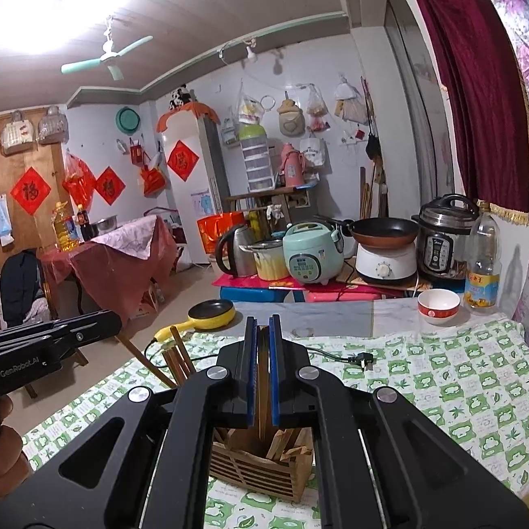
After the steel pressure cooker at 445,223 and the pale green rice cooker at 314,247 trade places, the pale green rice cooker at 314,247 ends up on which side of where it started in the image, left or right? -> Right
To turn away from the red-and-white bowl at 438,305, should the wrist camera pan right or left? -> Left
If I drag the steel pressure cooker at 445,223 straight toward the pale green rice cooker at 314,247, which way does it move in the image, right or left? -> Left
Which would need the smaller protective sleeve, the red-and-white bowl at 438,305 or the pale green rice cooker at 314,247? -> The red-and-white bowl
